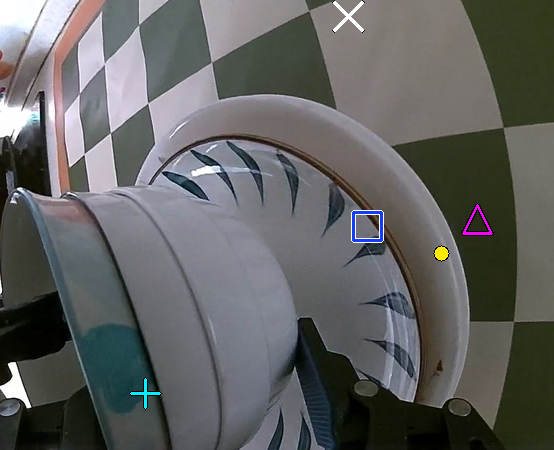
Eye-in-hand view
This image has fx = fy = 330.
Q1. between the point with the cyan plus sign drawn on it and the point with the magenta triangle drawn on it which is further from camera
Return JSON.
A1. {"value": "point with the magenta triangle drawn on it"}

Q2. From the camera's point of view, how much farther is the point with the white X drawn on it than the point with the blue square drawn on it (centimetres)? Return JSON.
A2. {"value_cm": 2.6}

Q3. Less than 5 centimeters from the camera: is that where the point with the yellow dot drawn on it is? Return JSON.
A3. {"value": false}

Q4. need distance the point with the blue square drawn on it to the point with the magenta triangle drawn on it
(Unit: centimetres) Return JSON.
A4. {"value_cm": 5.4}

